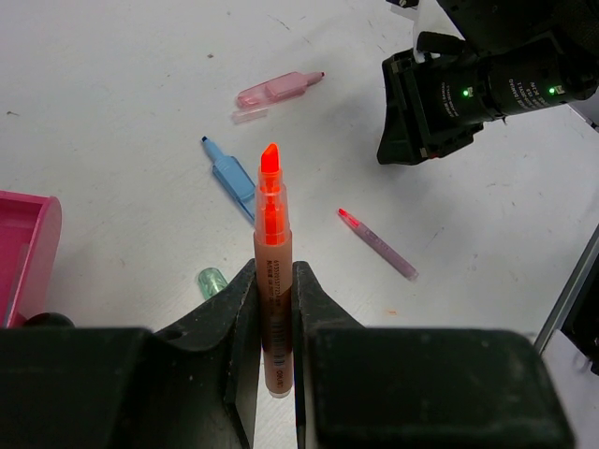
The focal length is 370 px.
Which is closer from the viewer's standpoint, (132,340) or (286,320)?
(132,340)

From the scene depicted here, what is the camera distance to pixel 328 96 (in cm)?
43.9

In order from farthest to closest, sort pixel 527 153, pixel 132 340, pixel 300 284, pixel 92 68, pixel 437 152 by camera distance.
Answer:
1. pixel 527 153
2. pixel 92 68
3. pixel 437 152
4. pixel 300 284
5. pixel 132 340

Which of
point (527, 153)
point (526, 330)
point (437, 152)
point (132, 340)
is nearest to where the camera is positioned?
point (132, 340)

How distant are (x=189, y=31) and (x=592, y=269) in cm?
56.4

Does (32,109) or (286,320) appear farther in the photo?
(32,109)

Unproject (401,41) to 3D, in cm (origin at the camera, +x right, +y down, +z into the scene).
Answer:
(15.2, -25.8, 50.5)

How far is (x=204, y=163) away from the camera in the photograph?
0.370 metres

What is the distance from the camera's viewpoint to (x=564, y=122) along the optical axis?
1.751 ft

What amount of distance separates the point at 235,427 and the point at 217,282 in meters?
0.252

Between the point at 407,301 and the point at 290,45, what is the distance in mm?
334

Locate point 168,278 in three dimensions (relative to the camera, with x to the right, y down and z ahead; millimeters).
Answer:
(-109, 45, 325)

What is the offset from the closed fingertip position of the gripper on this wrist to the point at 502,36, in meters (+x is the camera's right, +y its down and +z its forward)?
(0.137, -0.136, 0.078)

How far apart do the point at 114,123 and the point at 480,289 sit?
421 millimetres

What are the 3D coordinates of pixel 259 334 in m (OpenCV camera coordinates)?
(-0.011, 0.036, 0.124)

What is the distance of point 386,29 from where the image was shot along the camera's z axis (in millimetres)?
506

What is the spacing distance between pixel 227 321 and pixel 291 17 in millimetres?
483

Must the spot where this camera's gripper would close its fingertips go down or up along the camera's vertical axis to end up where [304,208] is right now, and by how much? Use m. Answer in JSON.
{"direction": "up", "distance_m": 0.037}

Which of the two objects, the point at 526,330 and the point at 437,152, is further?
the point at 526,330

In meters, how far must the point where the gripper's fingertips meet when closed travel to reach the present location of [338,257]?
0.229

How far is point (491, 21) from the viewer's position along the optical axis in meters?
0.222

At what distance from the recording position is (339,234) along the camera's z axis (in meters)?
0.381

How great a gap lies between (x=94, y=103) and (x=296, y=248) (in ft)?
0.812

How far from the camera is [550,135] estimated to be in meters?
0.516

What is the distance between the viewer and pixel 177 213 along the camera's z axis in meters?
0.346

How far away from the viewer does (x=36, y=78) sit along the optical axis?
35.6cm

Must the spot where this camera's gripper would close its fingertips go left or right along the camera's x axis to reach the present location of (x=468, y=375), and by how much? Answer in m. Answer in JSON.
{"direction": "right", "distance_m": 0.021}
